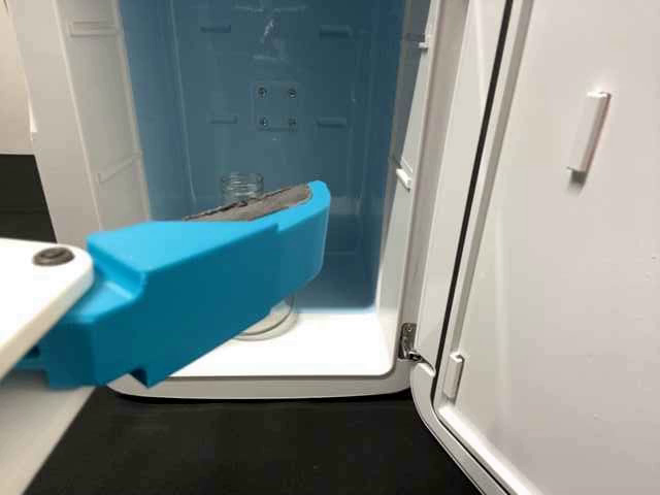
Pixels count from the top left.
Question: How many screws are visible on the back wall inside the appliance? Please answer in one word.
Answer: Four

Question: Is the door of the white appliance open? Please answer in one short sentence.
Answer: Yes, the door of the appliance is open.

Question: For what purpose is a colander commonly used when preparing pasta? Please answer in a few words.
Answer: Draining the cooking water

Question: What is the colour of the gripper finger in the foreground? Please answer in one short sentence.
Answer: The gripper finger is bright blue.

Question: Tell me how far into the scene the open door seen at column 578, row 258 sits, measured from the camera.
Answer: It's roughly 21.6 centimeters from the lens.

